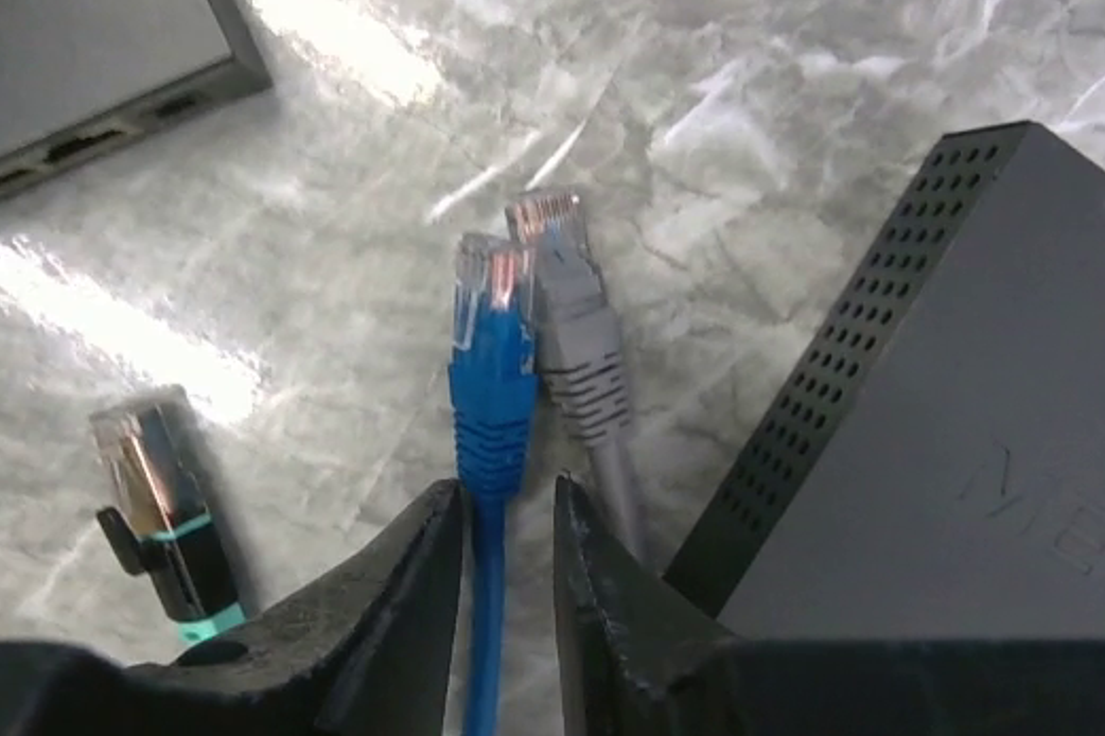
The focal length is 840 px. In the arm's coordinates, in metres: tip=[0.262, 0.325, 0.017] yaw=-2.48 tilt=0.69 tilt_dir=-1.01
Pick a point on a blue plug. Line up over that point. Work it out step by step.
Blue plug: at (486, 348)
Where the gripper would land: (503, 501)
Error right in the image ≈ -0.003 m
Error up in the image ≈ 0.029 m
Image right, in the arm's axes = (cos(yaw), sin(yaw)) = (cos(-2.48), sin(-2.48)) = (-0.789, -0.614)
Image up, in the arm's axes = (-sin(yaw), cos(yaw)) = (0.614, -0.789)
Move = error right * image right + error up * image up = -0.003 * (-0.789, -0.614) + 0.029 * (0.614, -0.789) = (0.020, -0.021) m
Goal = tip + move = (0.262, 0.325) + (0.020, -0.021) = (0.282, 0.304) m
Distance to move = sqrt(0.020^2 + (-0.021)^2) = 0.029 m
Lined up before moving (within 0.02 m)? 0.029 >= 0.02, so no
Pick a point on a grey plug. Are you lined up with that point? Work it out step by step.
Grey plug: at (571, 329)
Where the gripper would land: (503, 501)
Error right in the image ≈ 0.011 m
Error up in the image ≈ 0.031 m
Image right, in the arm's axes = (cos(yaw), sin(yaw)) = (cos(-2.48), sin(-2.48)) = (-0.789, -0.614)
Image up, in the arm's axes = (-sin(yaw), cos(yaw)) = (0.614, -0.789)
Move = error right * image right + error up * image up = 0.011 * (-0.789, -0.614) + 0.031 * (0.614, -0.789) = (0.010, -0.031) m
Goal = tip + move = (0.262, 0.325) + (0.010, -0.031) = (0.272, 0.294) m
Distance to move = sqrt(0.010^2 + (-0.031)^2) = 0.033 m
Lined up (within 0.02 m)? 0.033 >= 0.02, so no
